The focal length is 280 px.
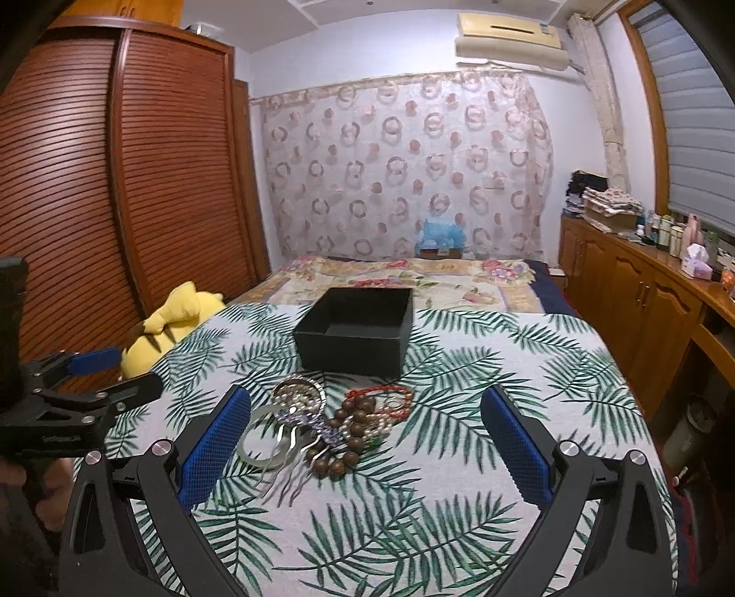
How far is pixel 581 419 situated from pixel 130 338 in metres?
0.958

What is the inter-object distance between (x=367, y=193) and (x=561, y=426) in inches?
83.26

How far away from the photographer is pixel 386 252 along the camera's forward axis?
7.354ft

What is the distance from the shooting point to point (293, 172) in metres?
2.097

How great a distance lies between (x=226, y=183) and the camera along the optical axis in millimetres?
1188

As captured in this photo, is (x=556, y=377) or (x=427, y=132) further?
(x=427, y=132)

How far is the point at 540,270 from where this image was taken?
126.3cm

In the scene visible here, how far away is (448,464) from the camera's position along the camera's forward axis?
0.688 feet

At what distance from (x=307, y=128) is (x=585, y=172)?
214.6 centimetres

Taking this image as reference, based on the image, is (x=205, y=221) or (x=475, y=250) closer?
(x=205, y=221)

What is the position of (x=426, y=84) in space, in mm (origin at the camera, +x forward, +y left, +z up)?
(1567, -447, 1666)

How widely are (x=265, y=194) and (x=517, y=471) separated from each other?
2.578m

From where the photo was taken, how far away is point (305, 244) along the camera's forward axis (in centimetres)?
236.6

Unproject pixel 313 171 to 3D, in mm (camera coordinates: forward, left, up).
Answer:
(2059, 418, 1118)

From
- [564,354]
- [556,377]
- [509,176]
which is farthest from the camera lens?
[509,176]

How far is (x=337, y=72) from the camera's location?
1.657m

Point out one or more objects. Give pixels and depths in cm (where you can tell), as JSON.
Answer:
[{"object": "red bead string", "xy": [381, 395]}, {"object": "yellow plush toy", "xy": [170, 328], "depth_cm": 66.7}, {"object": "open black box", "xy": [356, 328]}, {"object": "metal hair comb", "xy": [294, 464], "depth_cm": 22.3}, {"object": "pale green bangle", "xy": [257, 448]}, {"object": "slatted wooden wardrobe", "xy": [115, 183]}]

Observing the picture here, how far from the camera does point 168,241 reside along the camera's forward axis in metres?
0.897
